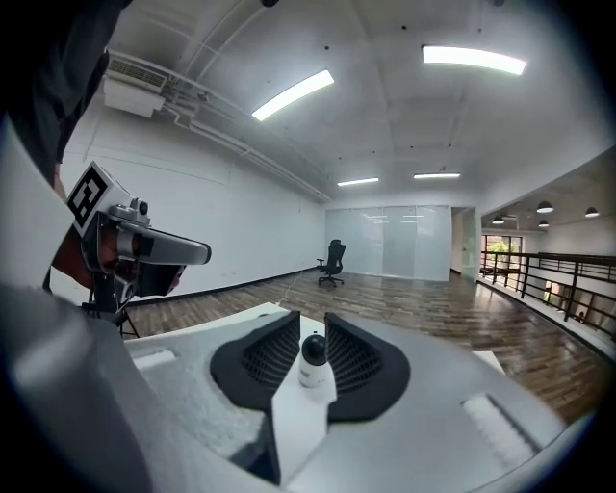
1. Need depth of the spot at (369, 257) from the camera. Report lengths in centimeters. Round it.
462cm or so.
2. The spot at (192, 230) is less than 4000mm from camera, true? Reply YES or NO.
YES
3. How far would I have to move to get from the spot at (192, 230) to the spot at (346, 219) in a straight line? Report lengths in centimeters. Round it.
Close to 452cm.
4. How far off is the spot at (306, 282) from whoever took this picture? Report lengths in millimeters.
It's roughly 3567mm from the lens.
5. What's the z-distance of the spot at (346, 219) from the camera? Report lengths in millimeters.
Maybe 5125mm.
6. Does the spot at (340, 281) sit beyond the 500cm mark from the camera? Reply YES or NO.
NO
